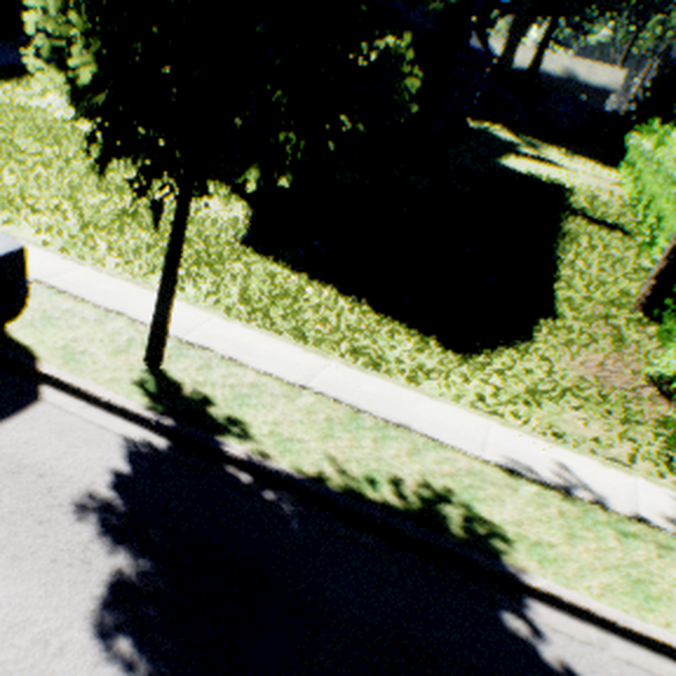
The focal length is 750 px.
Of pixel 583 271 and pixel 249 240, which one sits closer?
pixel 249 240

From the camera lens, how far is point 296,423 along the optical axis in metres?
8.41

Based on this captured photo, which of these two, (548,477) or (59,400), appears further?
(548,477)

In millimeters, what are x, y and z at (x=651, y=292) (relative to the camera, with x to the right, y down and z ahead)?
(5539, -693, 15046)

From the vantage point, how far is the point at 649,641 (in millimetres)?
6746

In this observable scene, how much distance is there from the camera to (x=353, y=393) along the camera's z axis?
380 inches

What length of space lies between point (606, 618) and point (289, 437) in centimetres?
343

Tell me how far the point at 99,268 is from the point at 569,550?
7522 millimetres

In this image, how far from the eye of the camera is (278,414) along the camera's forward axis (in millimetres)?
8491

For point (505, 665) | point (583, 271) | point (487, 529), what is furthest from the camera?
point (583, 271)

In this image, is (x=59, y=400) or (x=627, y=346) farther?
(x=627, y=346)

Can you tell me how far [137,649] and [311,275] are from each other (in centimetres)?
929

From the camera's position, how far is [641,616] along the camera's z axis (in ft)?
22.9

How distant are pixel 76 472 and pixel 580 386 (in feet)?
27.6

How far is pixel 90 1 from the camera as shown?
665 cm

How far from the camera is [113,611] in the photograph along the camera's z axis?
5.07 m

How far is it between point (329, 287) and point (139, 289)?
11.8 feet

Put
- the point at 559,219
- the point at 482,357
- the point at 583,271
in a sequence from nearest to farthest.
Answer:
the point at 482,357 → the point at 583,271 → the point at 559,219

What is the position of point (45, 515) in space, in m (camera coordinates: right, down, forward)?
(-2.42, 1.47, 5.80)

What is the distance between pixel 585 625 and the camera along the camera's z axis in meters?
6.77

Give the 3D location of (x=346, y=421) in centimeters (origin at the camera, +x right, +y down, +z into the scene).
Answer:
(6, 101, 884)

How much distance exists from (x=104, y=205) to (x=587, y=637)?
1137cm

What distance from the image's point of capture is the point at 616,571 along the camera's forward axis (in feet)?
24.8
